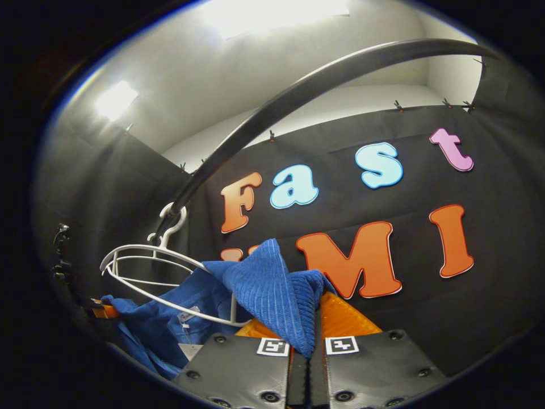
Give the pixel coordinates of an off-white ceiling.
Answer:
(213, 79)

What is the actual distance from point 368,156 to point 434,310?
822 mm

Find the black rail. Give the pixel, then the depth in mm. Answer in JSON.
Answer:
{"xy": [304, 91], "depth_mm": 100}

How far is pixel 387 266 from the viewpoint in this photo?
52.7 cm

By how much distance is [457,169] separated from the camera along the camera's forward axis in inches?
18.88

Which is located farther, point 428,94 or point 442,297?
point 428,94

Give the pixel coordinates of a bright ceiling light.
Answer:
(275, 11)

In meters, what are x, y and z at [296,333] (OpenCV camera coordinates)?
(0.008, 0.072, 0.069)

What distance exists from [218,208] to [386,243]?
0.931 m

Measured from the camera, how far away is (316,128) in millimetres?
997

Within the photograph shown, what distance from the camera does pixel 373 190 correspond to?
67.0cm

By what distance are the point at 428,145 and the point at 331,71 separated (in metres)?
0.900

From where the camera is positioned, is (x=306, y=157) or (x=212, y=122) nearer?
(x=306, y=157)

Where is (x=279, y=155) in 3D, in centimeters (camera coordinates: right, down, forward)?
(3.5, -32.6, 103.3)

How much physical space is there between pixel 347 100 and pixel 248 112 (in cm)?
123.9

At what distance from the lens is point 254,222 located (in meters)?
0.911

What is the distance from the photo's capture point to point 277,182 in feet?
3.104

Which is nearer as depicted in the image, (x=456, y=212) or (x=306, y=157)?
(x=456, y=212)

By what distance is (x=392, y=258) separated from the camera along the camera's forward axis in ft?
1.736

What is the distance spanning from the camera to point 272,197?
0.923 meters
